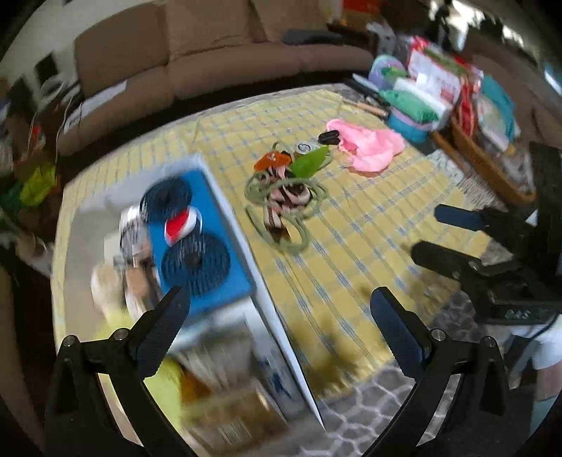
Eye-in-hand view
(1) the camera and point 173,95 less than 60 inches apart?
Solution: yes
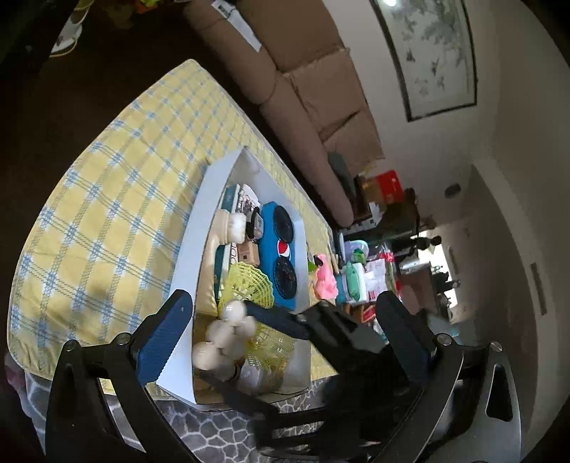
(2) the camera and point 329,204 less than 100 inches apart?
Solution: yes
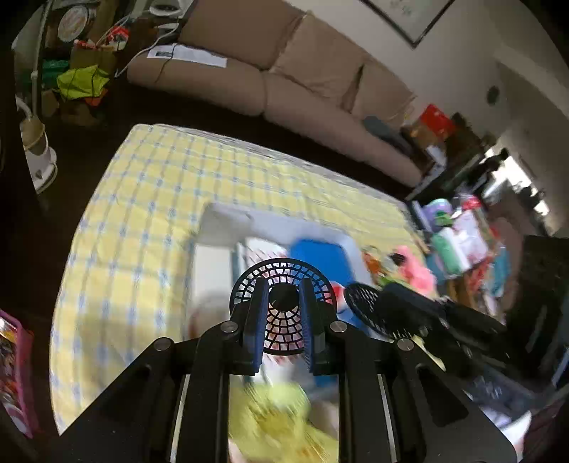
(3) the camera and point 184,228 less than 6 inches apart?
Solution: no
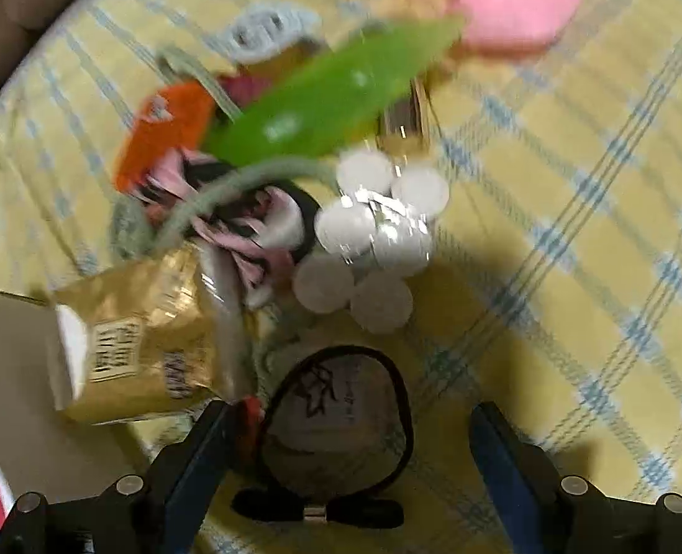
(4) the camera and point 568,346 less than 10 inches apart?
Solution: yes
